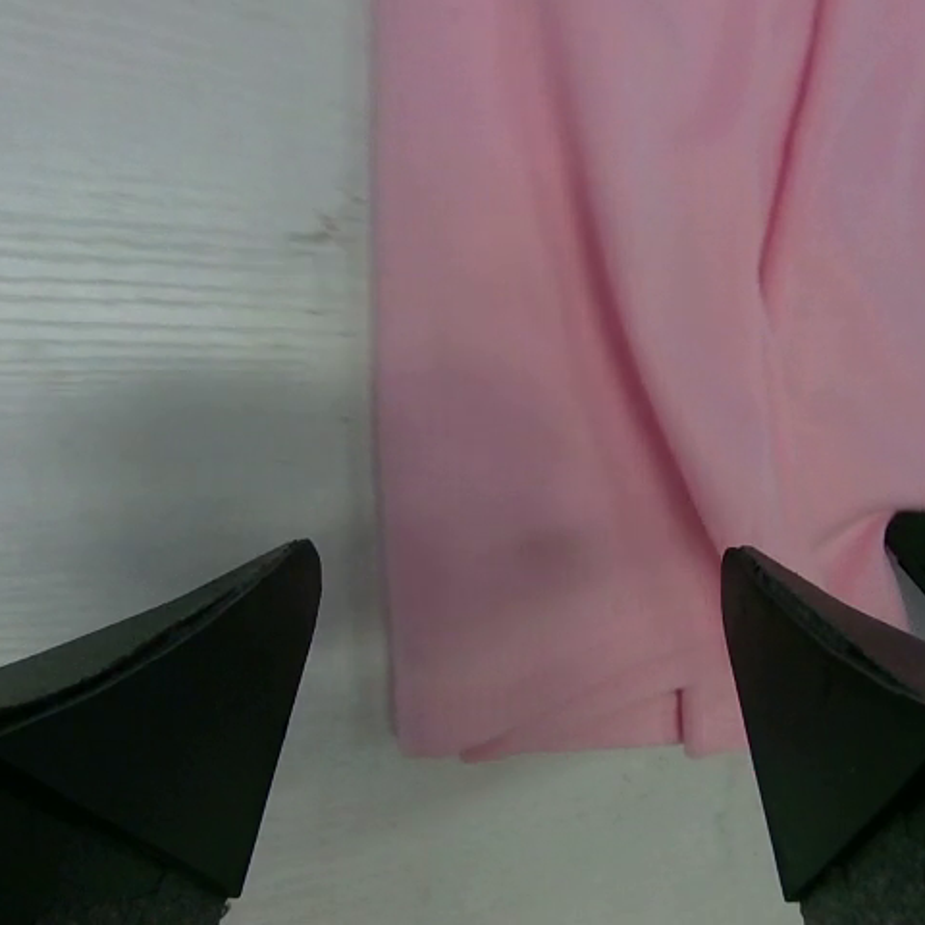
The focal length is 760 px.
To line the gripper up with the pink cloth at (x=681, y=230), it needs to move 4.0 centimeters to the right.
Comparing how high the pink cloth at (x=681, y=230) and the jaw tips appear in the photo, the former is higher.
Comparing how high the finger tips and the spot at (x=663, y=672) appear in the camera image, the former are higher.
